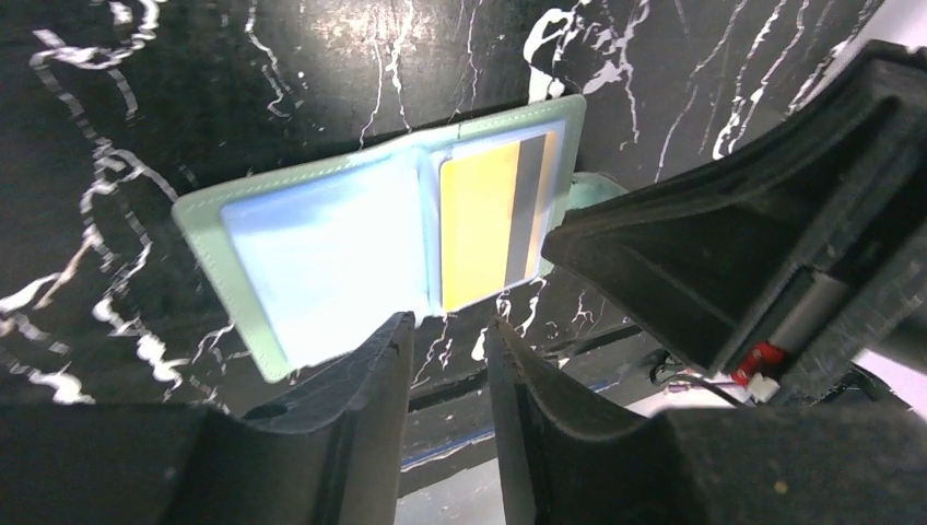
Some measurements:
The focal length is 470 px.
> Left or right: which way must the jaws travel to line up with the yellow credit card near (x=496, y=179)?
Right.
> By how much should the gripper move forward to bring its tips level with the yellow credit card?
0.07 meters.
